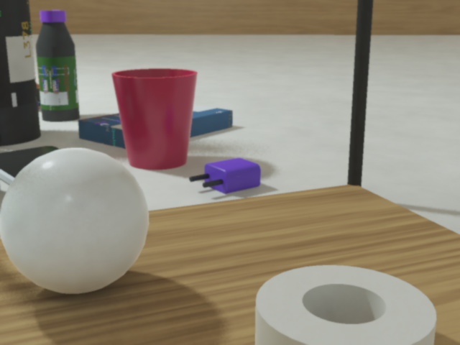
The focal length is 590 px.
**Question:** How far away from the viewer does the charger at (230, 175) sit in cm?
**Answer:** Around 45.5 centimetres

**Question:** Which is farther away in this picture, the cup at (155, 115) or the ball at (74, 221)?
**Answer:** The cup

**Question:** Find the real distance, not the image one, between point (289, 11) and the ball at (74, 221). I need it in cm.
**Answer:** Around 257.8 centimetres

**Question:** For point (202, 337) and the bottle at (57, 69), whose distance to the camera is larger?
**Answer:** The bottle at (57, 69)

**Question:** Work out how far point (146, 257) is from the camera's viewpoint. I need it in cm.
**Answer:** Around 31.5 centimetres

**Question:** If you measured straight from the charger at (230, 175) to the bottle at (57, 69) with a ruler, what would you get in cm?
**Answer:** Around 36.2 centimetres

